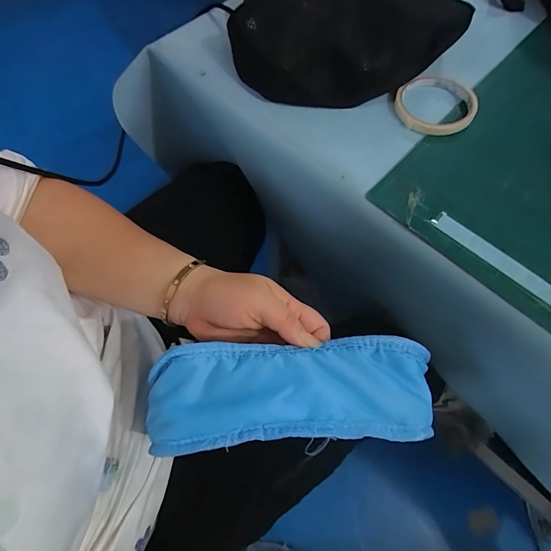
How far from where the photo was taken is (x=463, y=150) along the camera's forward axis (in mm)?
376

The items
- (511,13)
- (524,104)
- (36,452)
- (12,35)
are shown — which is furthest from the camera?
(12,35)

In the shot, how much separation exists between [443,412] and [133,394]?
30.63 inches

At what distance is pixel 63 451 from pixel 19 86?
2.244 m

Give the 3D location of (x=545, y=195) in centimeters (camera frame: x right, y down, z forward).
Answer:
(27.4, -8.1, 35.4)

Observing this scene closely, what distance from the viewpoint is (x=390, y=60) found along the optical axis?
356 millimetres

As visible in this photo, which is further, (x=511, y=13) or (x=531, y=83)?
(x=511, y=13)

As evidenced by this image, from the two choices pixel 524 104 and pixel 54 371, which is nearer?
pixel 54 371

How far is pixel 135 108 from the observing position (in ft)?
1.698

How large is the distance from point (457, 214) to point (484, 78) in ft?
0.694

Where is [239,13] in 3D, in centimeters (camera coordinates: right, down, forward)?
(-3.9, -28.3, 37.7)

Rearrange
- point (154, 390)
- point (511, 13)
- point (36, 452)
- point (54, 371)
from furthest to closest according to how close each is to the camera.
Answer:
1. point (511, 13)
2. point (154, 390)
3. point (54, 371)
4. point (36, 452)

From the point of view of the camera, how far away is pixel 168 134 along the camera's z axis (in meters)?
0.563

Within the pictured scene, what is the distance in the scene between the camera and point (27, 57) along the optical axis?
1.734m

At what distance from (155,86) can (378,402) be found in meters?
0.485

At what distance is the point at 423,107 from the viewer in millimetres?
411

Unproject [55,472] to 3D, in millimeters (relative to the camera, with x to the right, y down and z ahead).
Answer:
(-121, 108, 191)

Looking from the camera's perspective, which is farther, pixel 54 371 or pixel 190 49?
pixel 190 49

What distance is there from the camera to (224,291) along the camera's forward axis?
0.270m

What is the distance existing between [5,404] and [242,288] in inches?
6.09

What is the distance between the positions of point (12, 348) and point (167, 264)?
0.122 metres

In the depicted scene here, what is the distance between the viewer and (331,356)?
0.259 metres

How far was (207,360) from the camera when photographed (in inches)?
9.89
